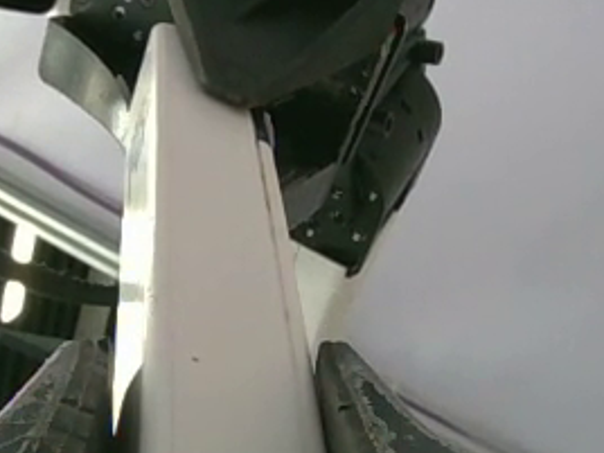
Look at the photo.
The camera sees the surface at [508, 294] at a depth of 82.8 cm.
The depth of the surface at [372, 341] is 90.5 cm.
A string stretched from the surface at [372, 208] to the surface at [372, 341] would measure 52.3 cm.
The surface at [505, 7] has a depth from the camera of 72.3 cm.
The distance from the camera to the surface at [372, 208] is 39.6 cm.
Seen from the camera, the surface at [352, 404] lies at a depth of 11.6 cm.
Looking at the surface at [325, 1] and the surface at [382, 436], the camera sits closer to the surface at [382, 436].
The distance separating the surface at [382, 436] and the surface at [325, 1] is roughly 17.0 cm.
